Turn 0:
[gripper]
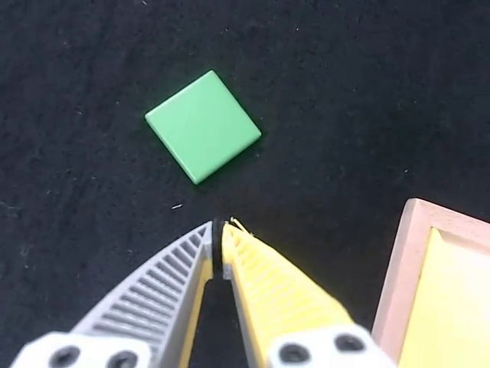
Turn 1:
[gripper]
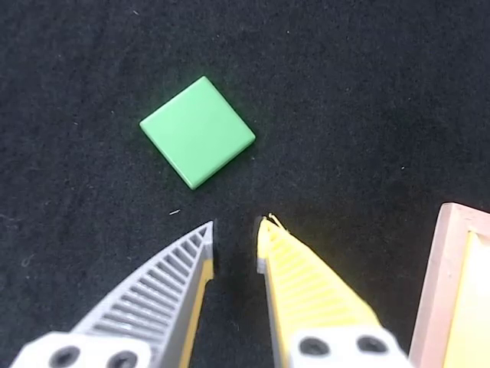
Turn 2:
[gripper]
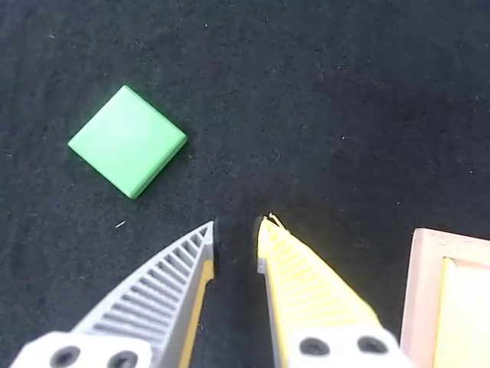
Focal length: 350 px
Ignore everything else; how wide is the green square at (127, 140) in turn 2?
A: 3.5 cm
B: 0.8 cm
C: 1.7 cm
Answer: A
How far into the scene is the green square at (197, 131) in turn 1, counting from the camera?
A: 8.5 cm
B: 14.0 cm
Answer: B
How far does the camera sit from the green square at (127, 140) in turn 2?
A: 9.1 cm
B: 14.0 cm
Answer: B
